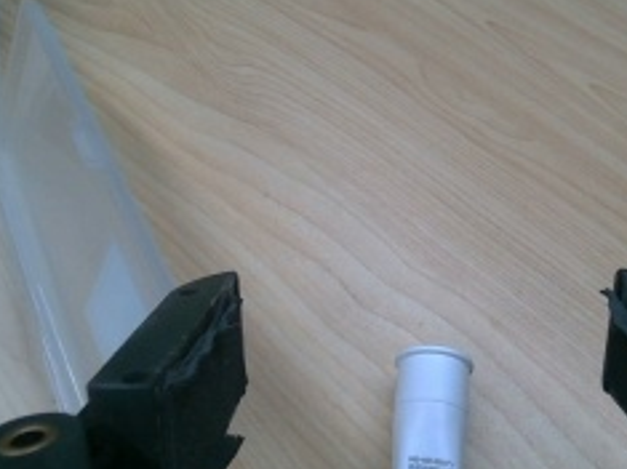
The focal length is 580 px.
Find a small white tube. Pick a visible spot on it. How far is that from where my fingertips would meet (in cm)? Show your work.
Where the fingertips would meet: at (421, 300), depth ~ 11.2 cm
Small white tube: at (433, 382), depth ~ 18.2 cm
Forward = object depth - fingertip depth = 18.2 - 11.2 = 7.0 cm
Right of the fingertips ~ 0.9 cm
Down from the fingertips ~ 3.0 cm
Straight-line distance = sqrt(forward**2 + right**2 + down**2) = sqrt(7.0**2 + 0.9**2 + 3.0**2) = 7.7 cm
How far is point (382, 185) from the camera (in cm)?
26.4
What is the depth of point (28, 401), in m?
0.198
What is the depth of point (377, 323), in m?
0.222
